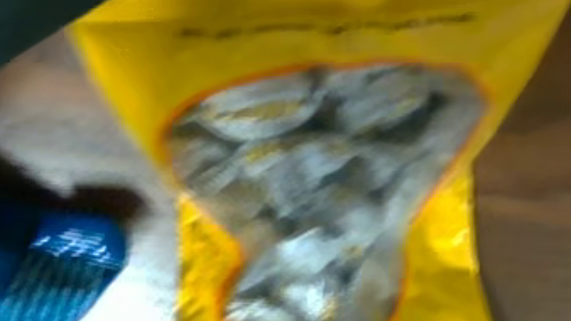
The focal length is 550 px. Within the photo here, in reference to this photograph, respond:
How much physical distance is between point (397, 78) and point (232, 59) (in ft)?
0.12

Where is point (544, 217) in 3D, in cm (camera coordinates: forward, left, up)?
(16.6, -7.8, -1.7)

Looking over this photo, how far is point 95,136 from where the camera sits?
0.499ft

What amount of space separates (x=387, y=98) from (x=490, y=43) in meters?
0.03

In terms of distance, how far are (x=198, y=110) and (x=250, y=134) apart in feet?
0.04

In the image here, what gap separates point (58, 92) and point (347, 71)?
8.1cm

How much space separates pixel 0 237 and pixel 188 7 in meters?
0.08

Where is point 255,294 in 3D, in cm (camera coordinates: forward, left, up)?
(13.5, 0.7, -3.4)

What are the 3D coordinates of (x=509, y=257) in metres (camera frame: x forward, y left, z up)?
(0.168, -0.069, -0.030)

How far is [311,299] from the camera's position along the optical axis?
0.438 ft

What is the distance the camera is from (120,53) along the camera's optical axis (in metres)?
0.12

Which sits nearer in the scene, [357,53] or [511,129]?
[357,53]

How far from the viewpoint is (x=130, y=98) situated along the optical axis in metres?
0.12

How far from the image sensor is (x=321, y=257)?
0.13 meters

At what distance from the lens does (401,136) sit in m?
0.13

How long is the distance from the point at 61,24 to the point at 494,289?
5.62 inches

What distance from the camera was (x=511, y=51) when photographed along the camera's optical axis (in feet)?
0.40

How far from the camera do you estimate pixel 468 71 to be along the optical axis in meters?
0.12

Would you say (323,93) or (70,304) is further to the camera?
(70,304)

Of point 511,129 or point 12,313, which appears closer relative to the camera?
point 12,313

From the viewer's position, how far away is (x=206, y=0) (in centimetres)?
11.6
